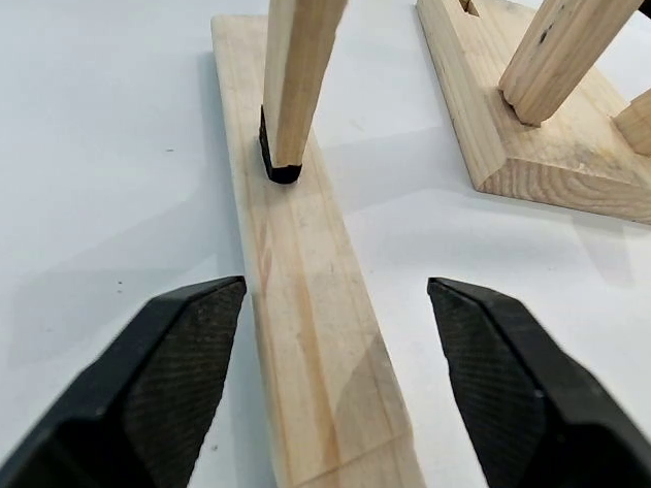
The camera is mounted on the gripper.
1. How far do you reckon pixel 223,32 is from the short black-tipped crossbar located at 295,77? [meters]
roughly 0.109 m
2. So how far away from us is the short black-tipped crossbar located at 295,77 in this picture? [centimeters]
roughly 8.3 cm
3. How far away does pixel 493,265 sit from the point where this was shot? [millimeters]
roughly 144 mm
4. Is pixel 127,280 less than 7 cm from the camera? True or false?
false
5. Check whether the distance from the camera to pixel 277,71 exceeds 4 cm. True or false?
true
